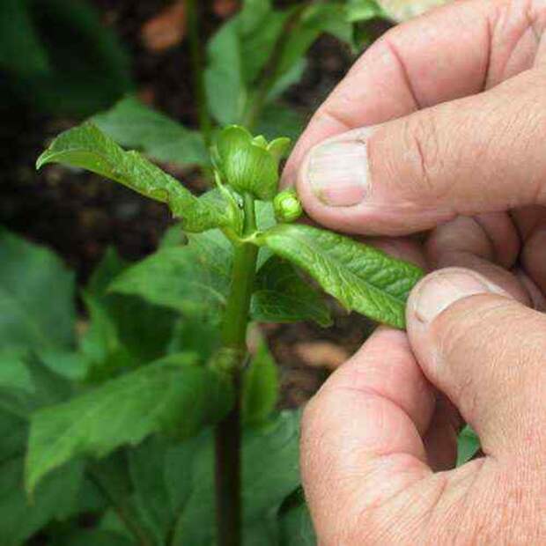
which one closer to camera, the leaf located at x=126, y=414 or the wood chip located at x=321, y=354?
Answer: Of the leaf located at x=126, y=414 and the wood chip located at x=321, y=354, the camera is closer to the leaf.
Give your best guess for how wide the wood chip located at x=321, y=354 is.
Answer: The width of the wood chip located at x=321, y=354 is 0.9cm.
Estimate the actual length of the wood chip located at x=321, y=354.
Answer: The physical length of the wood chip located at x=321, y=354 comes to roughly 2.0cm.
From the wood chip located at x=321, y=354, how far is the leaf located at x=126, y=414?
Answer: The real-world distance between the wood chip located at x=321, y=354 and the leaf located at x=126, y=414 is approximately 24.6cm.
